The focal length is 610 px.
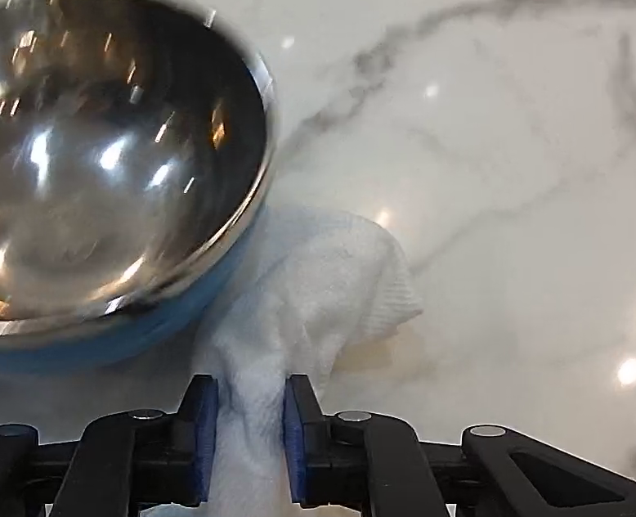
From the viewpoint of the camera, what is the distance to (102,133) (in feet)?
0.612

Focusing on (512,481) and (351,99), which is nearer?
(512,481)

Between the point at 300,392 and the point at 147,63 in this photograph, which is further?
the point at 147,63

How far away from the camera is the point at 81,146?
185 mm

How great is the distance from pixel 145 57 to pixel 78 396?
110 mm

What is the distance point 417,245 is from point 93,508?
17.9 cm

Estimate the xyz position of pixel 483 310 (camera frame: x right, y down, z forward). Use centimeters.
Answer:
(6.1, 1.9, 21.7)

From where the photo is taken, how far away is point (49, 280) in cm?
17.2

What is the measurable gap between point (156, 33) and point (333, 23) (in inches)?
5.64

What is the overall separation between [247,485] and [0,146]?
13.1 cm

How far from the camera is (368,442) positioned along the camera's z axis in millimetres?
93

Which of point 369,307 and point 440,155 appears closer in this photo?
point 369,307

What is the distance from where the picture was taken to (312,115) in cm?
25.9

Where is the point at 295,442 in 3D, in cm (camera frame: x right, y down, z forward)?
(-0.4, 3.3, 10.6)

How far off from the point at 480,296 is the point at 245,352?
11.1cm

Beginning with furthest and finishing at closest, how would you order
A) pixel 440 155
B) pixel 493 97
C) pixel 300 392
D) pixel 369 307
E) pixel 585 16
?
pixel 585 16 > pixel 493 97 > pixel 440 155 > pixel 369 307 > pixel 300 392

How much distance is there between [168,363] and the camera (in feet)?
0.612

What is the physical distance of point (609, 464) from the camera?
0.625 ft

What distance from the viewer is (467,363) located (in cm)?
20.5

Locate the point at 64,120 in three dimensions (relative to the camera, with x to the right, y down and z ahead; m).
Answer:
(-0.082, -0.045, 0.185)

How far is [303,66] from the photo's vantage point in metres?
0.276

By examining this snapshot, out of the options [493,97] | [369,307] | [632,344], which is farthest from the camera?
[493,97]

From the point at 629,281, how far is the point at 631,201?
4.7 centimetres
